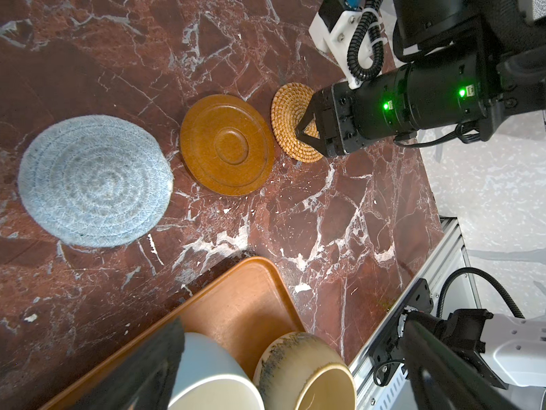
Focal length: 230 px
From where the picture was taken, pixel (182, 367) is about 16.9 cm away.
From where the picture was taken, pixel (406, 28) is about 15.8 cm away.
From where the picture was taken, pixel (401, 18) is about 15.8 cm away.
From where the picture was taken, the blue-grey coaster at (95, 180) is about 21.3 cm away.
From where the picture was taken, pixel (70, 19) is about 21.6 cm away.
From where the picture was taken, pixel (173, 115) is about 25.2 cm away.
